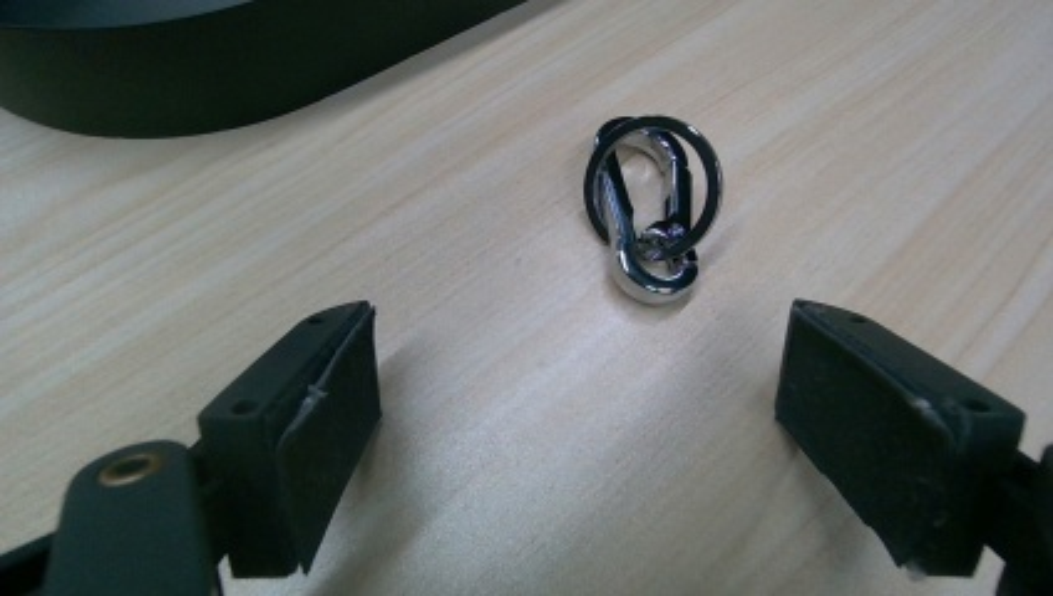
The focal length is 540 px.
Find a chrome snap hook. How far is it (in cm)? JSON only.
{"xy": [656, 247], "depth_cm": 11.6}
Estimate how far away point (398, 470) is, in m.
0.098
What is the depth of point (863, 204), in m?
0.129
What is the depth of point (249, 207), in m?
0.126
